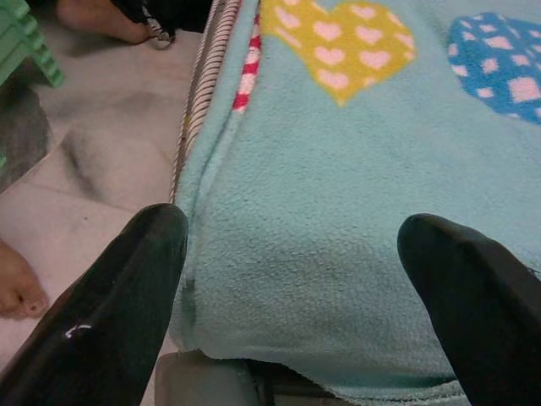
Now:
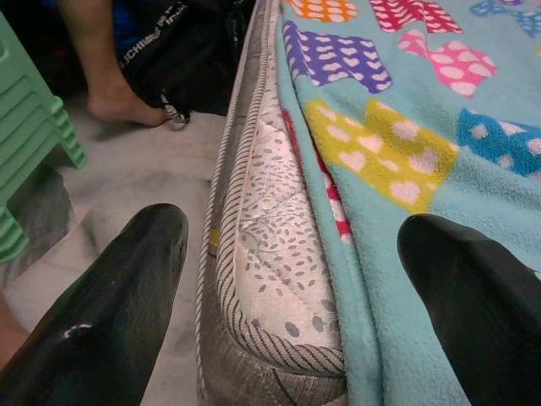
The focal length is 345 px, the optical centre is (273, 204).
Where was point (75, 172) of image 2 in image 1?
[51, 90]
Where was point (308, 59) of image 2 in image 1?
out of view
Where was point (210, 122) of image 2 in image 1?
[197, 41]
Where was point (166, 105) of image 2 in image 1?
[149, 19]
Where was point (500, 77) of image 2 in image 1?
out of view
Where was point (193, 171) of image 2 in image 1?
[178, 93]
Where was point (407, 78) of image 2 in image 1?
out of view
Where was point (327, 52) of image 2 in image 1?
out of view
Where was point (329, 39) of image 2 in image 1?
out of view
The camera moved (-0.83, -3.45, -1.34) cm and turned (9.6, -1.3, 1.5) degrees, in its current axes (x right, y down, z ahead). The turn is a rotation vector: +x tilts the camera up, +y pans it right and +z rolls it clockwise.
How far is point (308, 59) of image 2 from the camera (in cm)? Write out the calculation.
In image 1: out of view, so can't triangulate
Depth ≈ 38.0 cm
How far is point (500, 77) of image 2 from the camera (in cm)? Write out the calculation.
In image 1: out of view, so can't triangulate
Depth ≈ 38.9 cm
